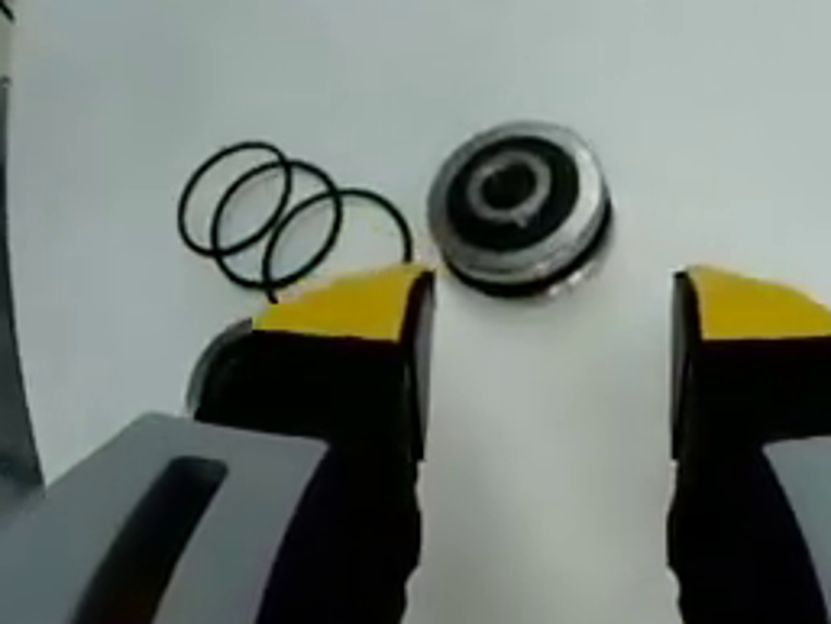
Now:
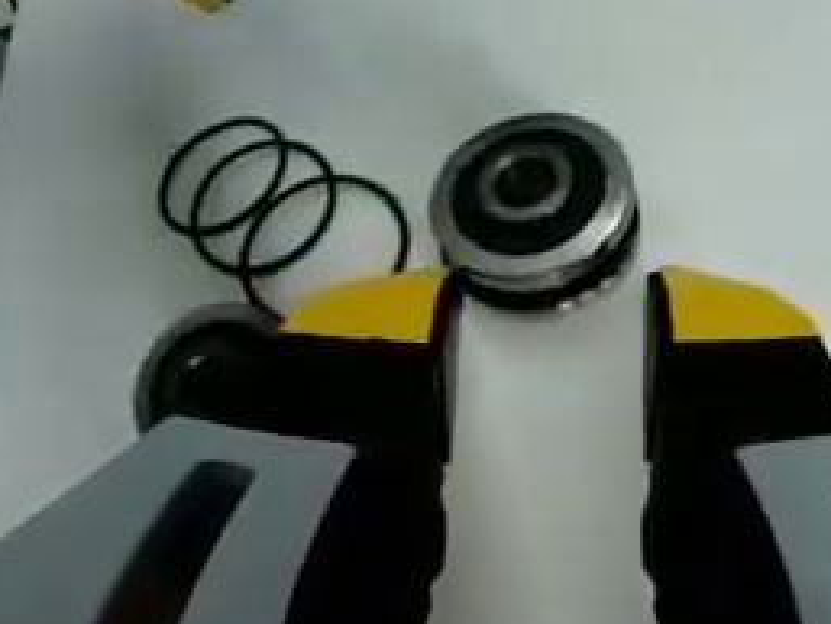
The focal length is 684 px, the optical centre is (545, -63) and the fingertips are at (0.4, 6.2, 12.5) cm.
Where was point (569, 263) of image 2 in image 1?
[553, 253]
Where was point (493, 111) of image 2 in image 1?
[476, 121]
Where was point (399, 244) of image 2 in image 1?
[403, 249]
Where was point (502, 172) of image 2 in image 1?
[488, 178]
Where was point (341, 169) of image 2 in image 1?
[344, 184]
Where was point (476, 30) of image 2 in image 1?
[453, 39]
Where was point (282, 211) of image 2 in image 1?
[294, 227]
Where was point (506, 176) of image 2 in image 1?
[491, 181]
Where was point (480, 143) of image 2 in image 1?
[466, 153]
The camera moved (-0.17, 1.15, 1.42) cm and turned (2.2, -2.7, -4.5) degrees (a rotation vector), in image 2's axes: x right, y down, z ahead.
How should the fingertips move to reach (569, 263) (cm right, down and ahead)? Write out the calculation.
In image 1: (553, 253)
Lens distortion: noticeable, but triangulation still works here
Corrected for the turn = (553, 253) rotated by (-2.2, 2.7, 4.5) degrees = (559, 287)
Parallax in y = 287 - 263 = 24 px
Pixels from centre = 287 - (-63) = 350 px
Depth = (focal length · move down - pixels from centre · move ahead) / parallax = (684 · 1.15 - 350 · 1.42) / 24 = (786.6 - 497) / 24 = 289.6 / 24 = 12.1 cm
Right of the camera ≈ 0.5 cm
Down from the camera ≈ 6.3 cm
From the fingertips = (right, down, depth) - fingertips = (0.5, 6.3, 12.1) - (0.4, 6.2, 12.5) = (0.1, 0.1, -0.4) cm
If I closed now, would that point be between the fingertips? yes
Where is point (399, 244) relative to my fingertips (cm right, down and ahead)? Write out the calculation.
In image 1: (403, 249)
Lens distortion: too large to triangulate
Estimated depth ≈ 14.2 cm
Right of the camera ≈ -3.3 cm
Down from the camera ≈ 7.0 cm
From the fingertips = (right, down, depth) - fingertips = (-3.3, 7.0, 14.2) - (0.4, 6.2, 12.5) = (-3.7, 0.8, 1.7) cm
If I closed now, would that point be between the fingertips? no
